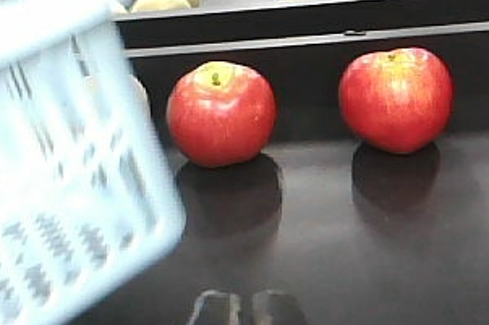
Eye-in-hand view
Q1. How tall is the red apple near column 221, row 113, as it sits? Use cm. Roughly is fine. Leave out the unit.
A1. 8

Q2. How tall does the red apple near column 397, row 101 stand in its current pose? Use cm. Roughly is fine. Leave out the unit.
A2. 8

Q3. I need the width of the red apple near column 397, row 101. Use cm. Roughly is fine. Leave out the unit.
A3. 10

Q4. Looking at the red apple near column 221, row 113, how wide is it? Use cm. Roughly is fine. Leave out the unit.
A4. 10

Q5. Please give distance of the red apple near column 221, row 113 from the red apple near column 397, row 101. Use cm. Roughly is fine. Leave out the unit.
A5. 15

